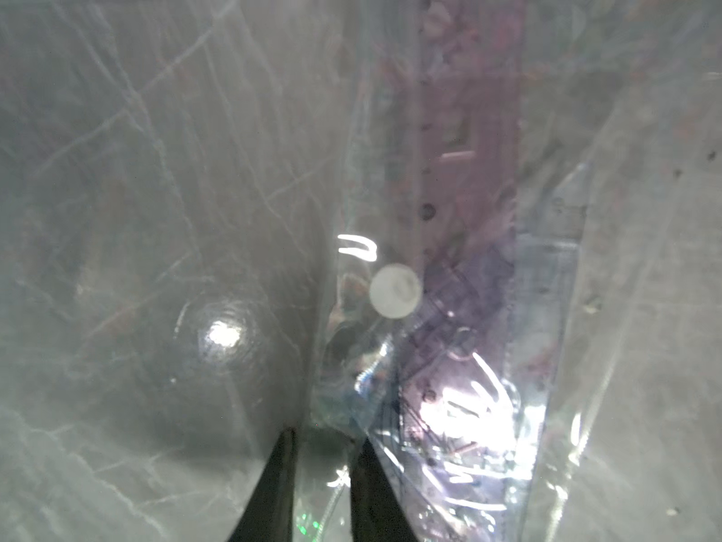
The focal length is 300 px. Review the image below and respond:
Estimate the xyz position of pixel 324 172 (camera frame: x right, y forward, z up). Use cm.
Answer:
(-1.0, 7.9, 2.4)

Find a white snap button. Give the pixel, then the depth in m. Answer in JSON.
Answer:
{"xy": [395, 291], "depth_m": 0.086}

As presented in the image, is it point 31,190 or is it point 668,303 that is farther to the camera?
point 668,303

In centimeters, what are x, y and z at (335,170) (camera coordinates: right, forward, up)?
(-0.7, 7.9, 2.5)

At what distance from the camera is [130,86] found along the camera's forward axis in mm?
70

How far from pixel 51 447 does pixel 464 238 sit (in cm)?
14.2

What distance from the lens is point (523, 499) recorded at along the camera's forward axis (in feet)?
0.336

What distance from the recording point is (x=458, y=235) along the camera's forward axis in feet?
0.277

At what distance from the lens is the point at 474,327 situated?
0.090 m

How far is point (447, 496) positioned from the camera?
0.325 ft

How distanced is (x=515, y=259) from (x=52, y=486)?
16.1cm

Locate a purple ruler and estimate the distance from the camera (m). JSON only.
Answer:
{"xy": [465, 141], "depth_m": 0.080}

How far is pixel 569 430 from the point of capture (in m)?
0.100

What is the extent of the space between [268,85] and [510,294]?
8.3cm

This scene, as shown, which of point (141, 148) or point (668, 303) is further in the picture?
point (668, 303)

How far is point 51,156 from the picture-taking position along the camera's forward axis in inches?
2.80

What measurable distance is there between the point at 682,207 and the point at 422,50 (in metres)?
0.079

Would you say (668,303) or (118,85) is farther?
(668,303)

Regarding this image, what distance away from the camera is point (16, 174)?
7.1 cm
